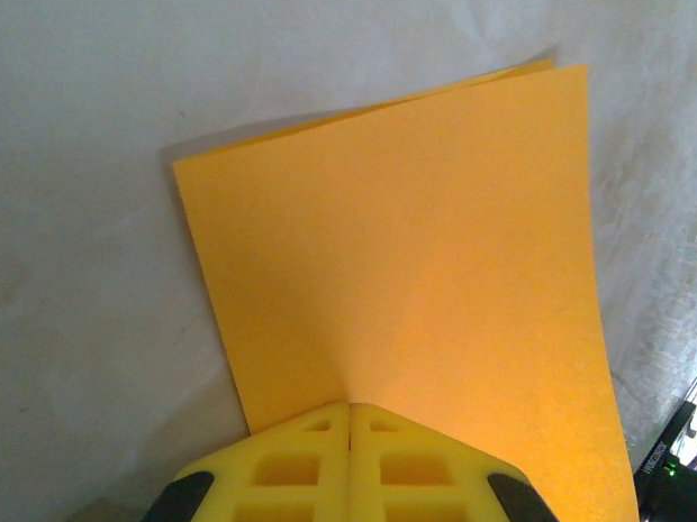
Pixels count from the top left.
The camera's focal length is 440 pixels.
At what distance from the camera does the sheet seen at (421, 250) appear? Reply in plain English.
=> In camera coordinates, the sheet seen at (421, 250) has a depth of 0.092 m.
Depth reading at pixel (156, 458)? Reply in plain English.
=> From where the picture was taken, pixel (156, 458) is about 0.067 m away.
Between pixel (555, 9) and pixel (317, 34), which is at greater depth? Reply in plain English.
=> Looking at pixel (555, 9) and pixel (317, 34), the one further back is pixel (555, 9).
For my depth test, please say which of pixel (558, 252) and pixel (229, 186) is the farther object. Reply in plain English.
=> Comparing how far pixel (558, 252) and pixel (229, 186) are from the camera, the farther is pixel (558, 252).
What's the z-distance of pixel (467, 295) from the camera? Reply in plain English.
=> Measured from the camera, pixel (467, 295) is 0.107 m away.
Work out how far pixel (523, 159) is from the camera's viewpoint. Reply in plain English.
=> Pixel (523, 159) appears at a camera distance of 0.108 m.
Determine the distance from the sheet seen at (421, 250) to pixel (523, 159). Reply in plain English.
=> The distance of the sheet seen at (421, 250) from pixel (523, 159) is about 0.039 m.
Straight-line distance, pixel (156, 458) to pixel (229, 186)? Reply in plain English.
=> From pixel (156, 458) to pixel (229, 186) it is 0.043 m.
